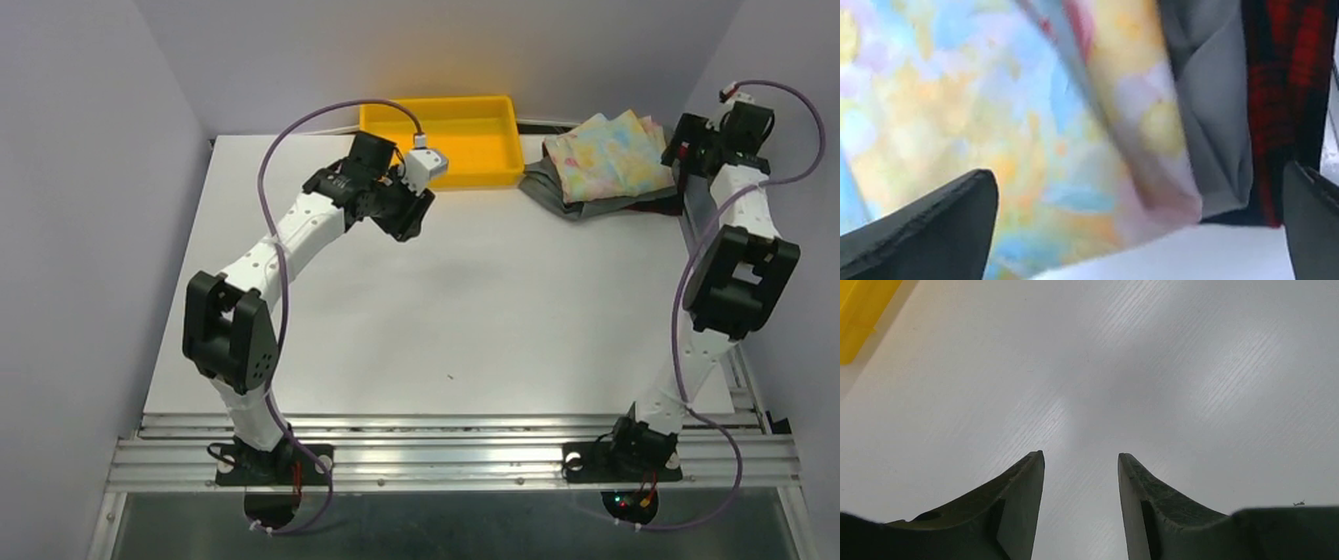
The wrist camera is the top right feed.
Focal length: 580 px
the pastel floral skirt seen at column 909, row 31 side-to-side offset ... 8.3 centimeters to the left
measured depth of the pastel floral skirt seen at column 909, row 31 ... 20.4 centimeters
